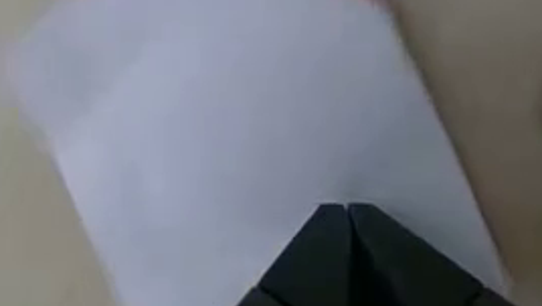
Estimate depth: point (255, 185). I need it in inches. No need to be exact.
5 in, roughly.

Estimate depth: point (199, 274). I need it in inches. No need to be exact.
5 in, roughly.

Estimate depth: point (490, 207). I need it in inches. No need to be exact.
4 in, roughly.

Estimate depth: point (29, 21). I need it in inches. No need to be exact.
5 in, roughly.

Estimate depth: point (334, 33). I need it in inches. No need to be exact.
4 in, roughly.

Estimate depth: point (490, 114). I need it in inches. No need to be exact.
4 in, roughly.

